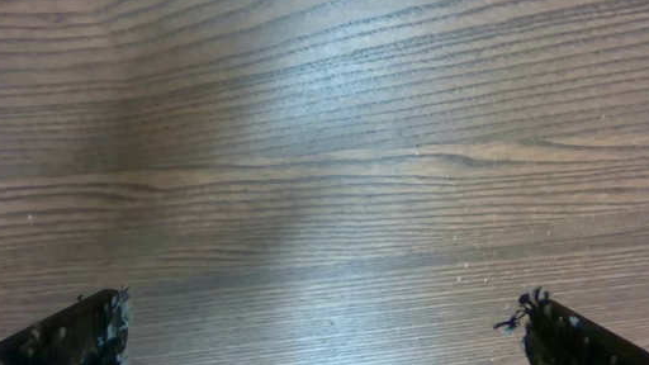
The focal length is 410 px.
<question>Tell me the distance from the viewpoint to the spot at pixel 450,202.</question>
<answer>10.8 in</answer>
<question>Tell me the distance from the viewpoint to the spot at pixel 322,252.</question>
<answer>10.6 in</answer>
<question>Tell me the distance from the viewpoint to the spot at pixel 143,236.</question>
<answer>9.9 in</answer>
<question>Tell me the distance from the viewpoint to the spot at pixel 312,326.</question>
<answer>11.0 in</answer>
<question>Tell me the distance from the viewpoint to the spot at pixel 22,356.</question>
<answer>2.6 in</answer>
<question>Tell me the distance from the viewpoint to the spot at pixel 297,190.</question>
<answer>10.2 in</answer>
